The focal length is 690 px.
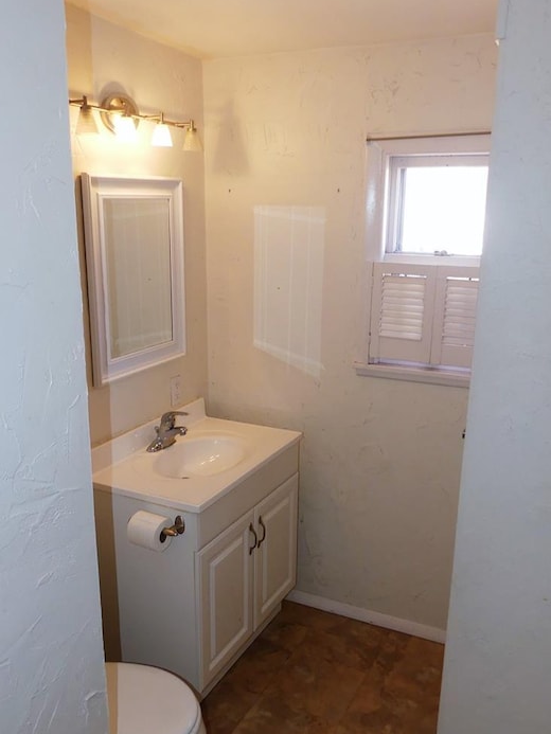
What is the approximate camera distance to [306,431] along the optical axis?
9.49 ft

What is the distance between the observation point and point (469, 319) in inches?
99.4

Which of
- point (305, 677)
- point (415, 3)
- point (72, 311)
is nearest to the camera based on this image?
point (72, 311)

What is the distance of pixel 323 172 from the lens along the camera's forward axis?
2656mm

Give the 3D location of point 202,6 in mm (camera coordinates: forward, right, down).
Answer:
(2044, -212, -1048)

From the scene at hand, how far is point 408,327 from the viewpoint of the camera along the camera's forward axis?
8.62 ft

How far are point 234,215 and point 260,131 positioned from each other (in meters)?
0.34

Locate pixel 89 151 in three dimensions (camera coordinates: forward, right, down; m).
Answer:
(2.20, -0.59, -0.68)

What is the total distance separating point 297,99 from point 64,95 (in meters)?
1.78

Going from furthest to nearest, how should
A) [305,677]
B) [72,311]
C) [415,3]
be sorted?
[305,677] → [415,3] → [72,311]

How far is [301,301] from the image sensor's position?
9.15ft

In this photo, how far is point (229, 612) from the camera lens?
2387 mm

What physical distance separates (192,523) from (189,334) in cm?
98

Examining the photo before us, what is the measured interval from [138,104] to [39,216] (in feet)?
5.21

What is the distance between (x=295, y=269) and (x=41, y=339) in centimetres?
185

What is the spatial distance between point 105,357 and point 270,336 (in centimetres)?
78

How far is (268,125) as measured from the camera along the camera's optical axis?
271 centimetres

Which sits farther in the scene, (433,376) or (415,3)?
(433,376)

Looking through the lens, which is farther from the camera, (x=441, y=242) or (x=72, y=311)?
(x=441, y=242)

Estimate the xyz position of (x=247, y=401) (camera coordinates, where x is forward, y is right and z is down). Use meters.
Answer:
(3.00, -0.12, 0.15)

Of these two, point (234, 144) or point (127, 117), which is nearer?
point (127, 117)

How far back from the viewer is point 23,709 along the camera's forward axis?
3.37ft

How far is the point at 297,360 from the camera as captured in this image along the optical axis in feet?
9.36
